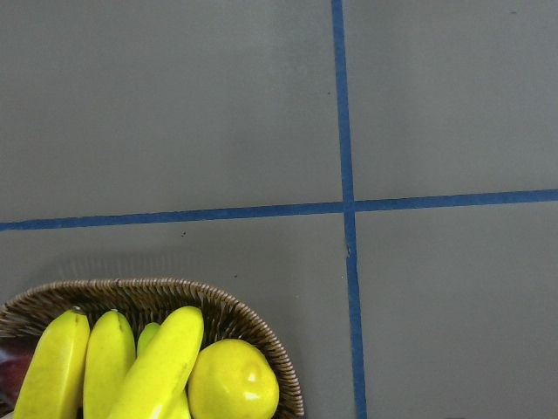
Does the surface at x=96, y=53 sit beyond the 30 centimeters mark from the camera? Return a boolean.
true
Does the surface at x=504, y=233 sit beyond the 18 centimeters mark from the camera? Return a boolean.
true
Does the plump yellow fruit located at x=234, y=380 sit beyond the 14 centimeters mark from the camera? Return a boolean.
true
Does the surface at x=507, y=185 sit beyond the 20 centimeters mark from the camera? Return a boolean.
true
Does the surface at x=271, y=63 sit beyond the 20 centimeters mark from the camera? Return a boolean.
true
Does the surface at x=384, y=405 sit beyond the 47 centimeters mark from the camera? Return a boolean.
false
